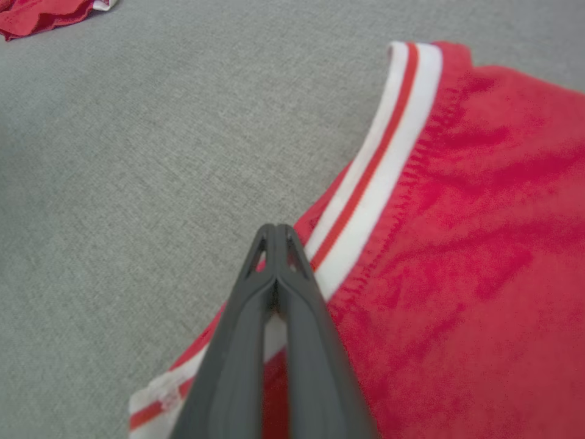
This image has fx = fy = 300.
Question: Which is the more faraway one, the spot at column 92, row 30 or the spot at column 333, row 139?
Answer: spot at column 92, row 30

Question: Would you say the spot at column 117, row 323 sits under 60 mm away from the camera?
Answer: No.

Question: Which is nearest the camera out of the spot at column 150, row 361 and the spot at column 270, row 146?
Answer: spot at column 150, row 361

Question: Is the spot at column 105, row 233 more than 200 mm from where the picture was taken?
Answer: No.

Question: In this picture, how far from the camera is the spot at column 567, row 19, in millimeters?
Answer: 152

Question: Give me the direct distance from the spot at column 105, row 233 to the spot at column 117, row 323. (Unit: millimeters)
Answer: 43

